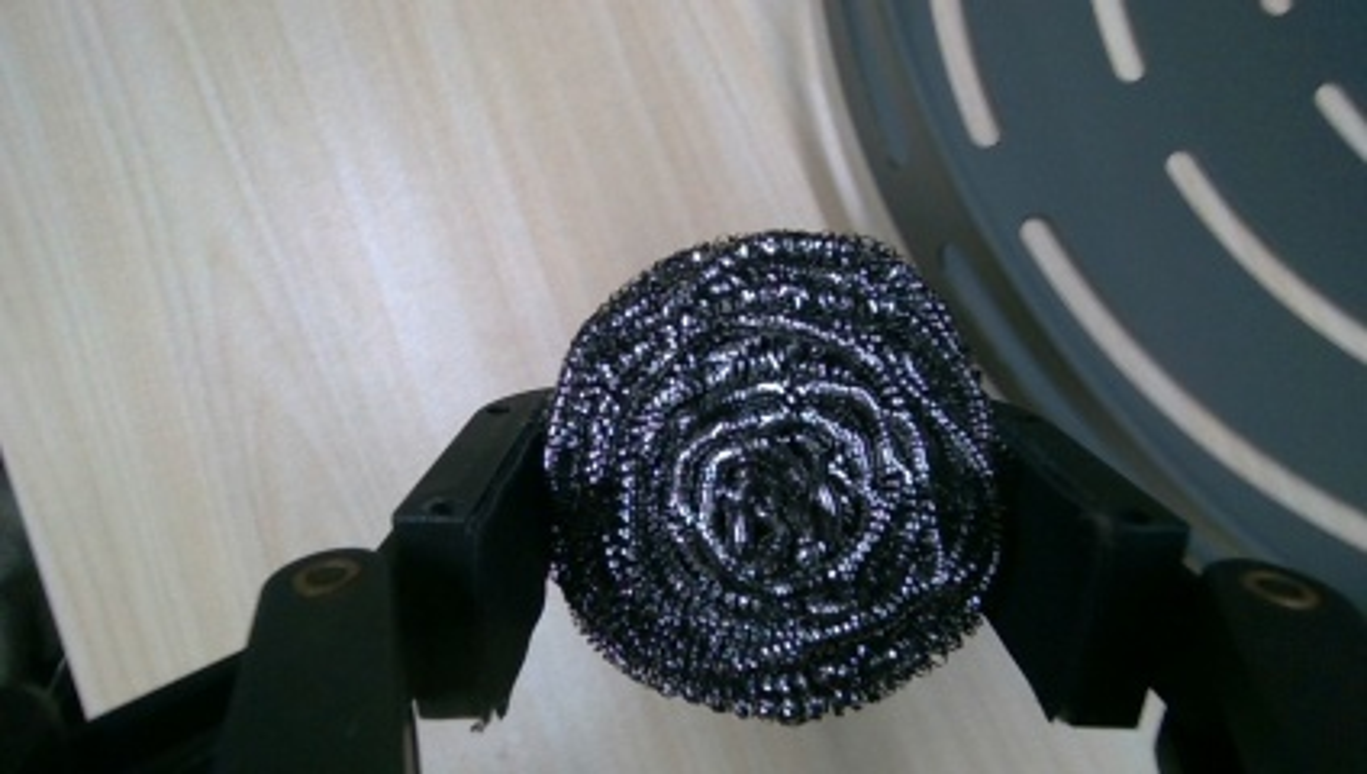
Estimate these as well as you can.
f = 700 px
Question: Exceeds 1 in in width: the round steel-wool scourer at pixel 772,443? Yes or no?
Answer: Yes.

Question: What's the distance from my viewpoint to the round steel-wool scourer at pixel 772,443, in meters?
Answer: Approximately 0.076 m.

